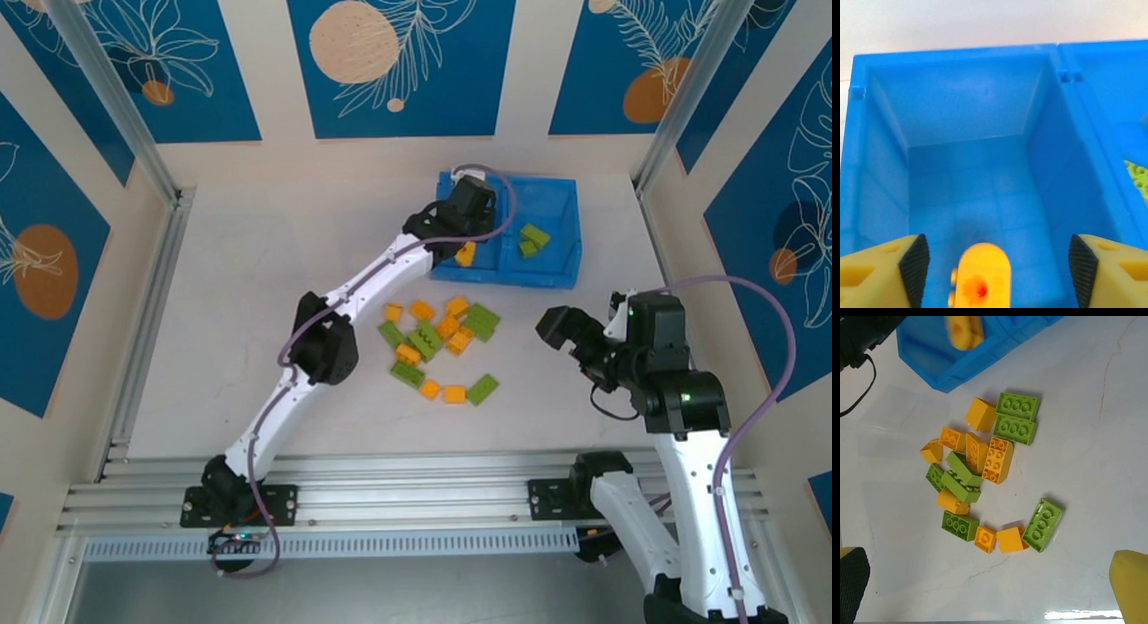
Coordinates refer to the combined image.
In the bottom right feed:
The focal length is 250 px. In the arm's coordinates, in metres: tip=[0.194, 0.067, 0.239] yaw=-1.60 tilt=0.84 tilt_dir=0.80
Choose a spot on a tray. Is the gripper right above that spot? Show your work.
Tray: pixel (929, 356)
Where the gripper would land: (1123, 512)
Gap right in the picture ≈ -0.263 m
Gap up in the picture ≈ 0.238 m
Picture right, in the arm's axes = (cos(yaw), sin(yaw)) = (cos(-1.60), sin(-1.60)) = (-0.029, -1.000)
Picture up, in the arm's axes = (-sin(yaw), cos(yaw)) = (1.000, -0.029)
Move = gap right × picture right + gap up × picture up = -0.263 × (-0.029, -1.000) + 0.238 × (1.000, -0.029) = (0.246, 0.256) m
Target = tip + move = (0.194, 0.067) + (0.246, 0.256) = (0.440, 0.323) m
Distance to move = √(0.246² + 0.256²) = 0.355 m
Lined up (within 0.02 m)? 0.355 ≥ 0.02, so no
